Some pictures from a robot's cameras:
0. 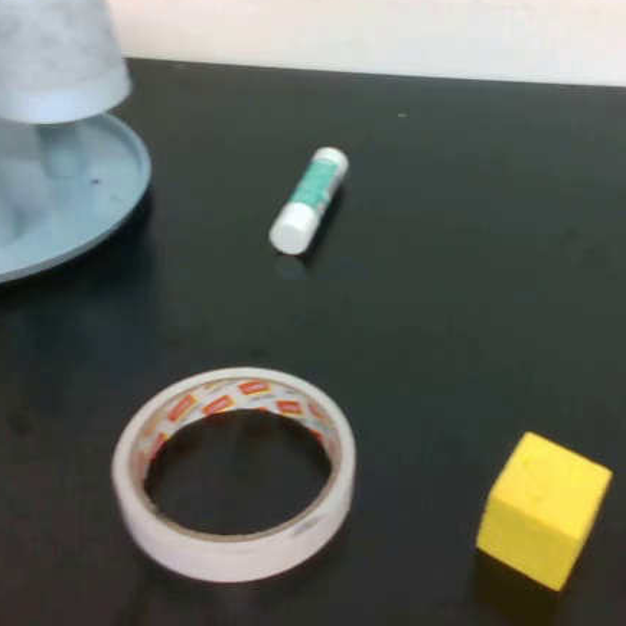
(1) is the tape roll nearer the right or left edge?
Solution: left
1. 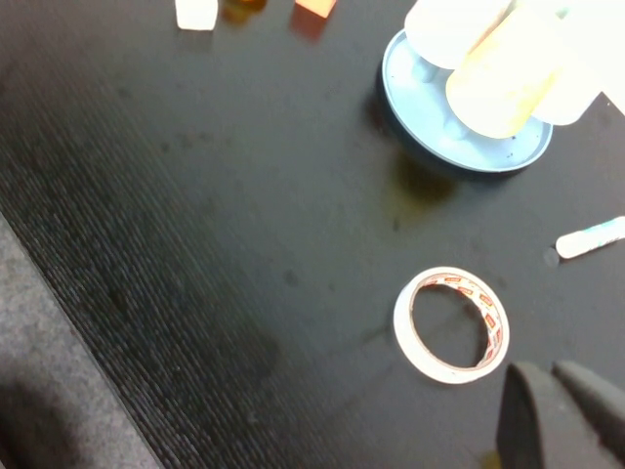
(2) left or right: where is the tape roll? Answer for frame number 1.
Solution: right
